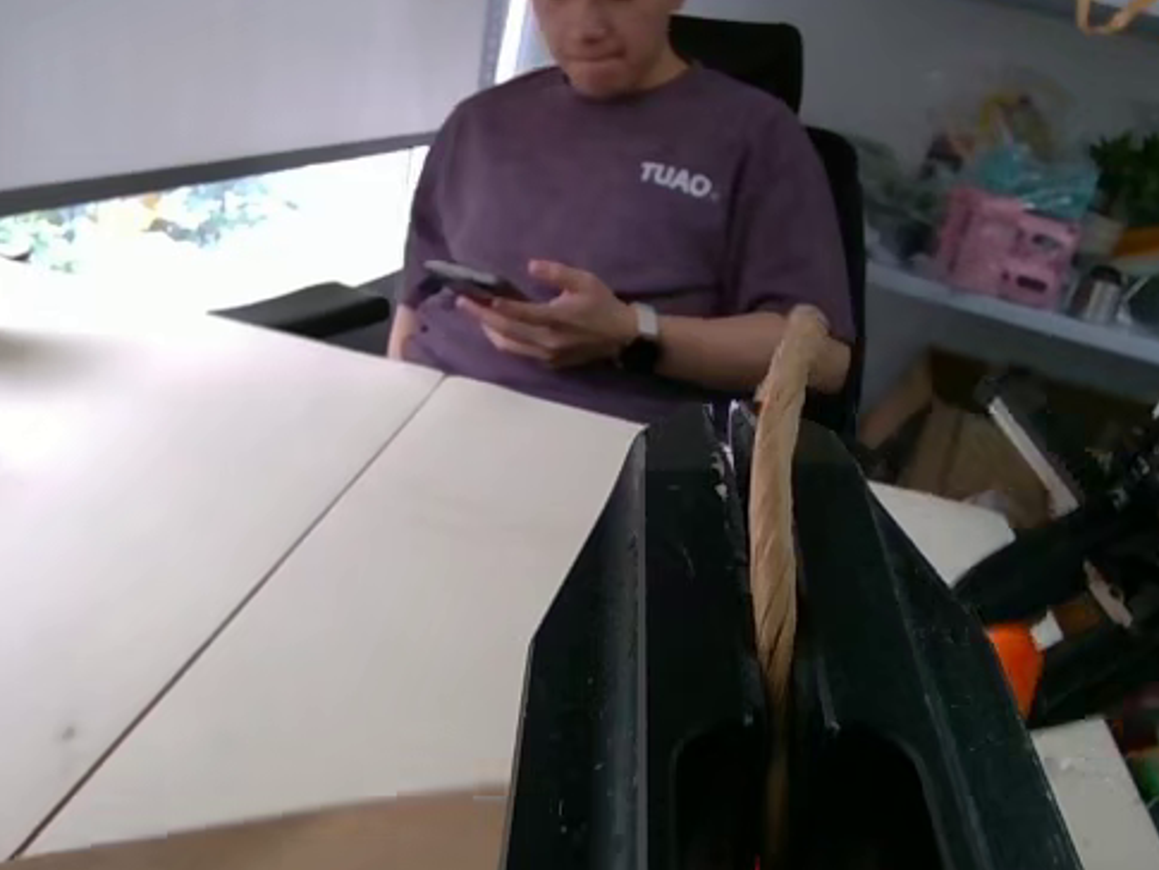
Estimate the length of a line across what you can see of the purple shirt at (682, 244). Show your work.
True size ~ 45.3 cm
Edges: (406, 249), (839, 242)
Apparent size = sqrt((839 - 406)**2 + (249 - 242)**2) = 433 px
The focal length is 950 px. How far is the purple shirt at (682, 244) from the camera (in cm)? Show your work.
Depth = focal length * true size / apparent size = 950 * 45.3 / 433 = 99.4 cm
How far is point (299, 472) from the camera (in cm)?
51.4
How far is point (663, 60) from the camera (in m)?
0.938
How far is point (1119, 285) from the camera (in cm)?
146.9
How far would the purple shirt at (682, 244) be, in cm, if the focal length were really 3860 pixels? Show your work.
Depth = focal length * true size / apparent size = 3860 * 45.3 / 433 = 403.8 cm
